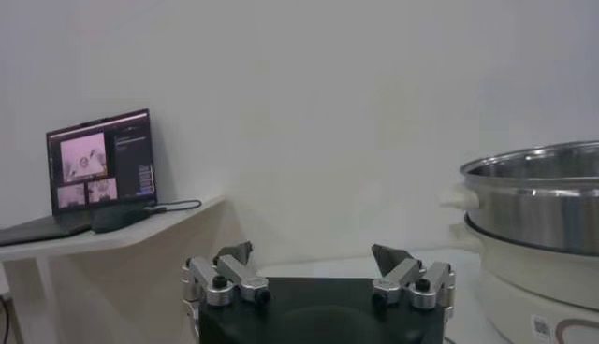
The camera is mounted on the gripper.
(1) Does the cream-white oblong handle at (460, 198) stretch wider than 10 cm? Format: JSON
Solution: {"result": false}
